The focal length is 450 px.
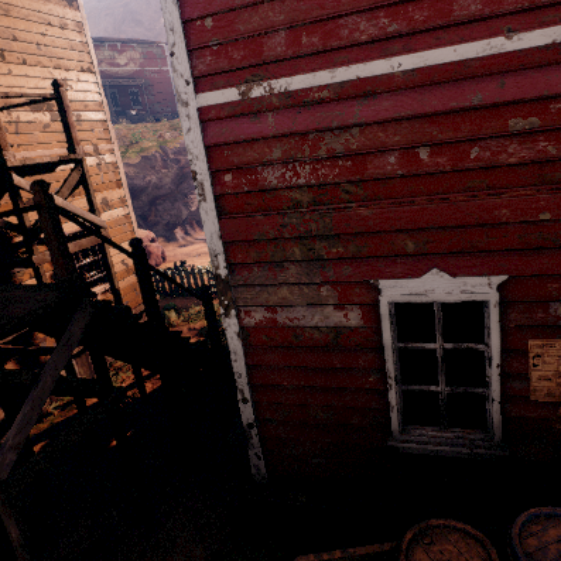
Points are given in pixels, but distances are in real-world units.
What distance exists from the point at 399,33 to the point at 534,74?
0.98m

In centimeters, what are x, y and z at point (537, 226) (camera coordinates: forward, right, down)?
(329, 193, -41)

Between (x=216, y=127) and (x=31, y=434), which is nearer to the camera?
(x=216, y=127)

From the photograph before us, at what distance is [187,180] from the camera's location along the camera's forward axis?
1046 inches

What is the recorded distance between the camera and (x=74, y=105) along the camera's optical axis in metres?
10.1

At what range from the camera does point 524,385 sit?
372 centimetres

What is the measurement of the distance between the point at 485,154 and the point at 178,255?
63.9 ft

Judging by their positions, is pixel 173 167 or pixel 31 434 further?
pixel 173 167

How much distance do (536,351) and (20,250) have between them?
887cm

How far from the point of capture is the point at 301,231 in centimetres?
393

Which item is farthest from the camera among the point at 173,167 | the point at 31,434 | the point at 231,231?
the point at 173,167

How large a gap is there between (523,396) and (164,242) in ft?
73.5

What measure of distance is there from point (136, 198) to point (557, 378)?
24.6 m

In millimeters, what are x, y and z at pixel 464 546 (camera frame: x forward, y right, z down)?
(2897, 1181, 1696)

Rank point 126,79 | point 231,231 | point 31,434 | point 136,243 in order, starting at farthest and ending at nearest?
point 126,79 → point 31,434 → point 136,243 → point 231,231

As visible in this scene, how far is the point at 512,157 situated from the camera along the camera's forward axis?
10.4 feet

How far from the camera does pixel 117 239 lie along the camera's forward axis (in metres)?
11.3

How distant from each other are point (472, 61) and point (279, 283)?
92.3 inches

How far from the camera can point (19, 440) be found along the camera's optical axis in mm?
4381

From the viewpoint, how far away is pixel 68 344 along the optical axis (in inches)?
195

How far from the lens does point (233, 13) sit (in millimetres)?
3524

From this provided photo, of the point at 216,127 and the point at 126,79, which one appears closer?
the point at 216,127

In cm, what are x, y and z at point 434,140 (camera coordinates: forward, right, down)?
(332, 116, -106)
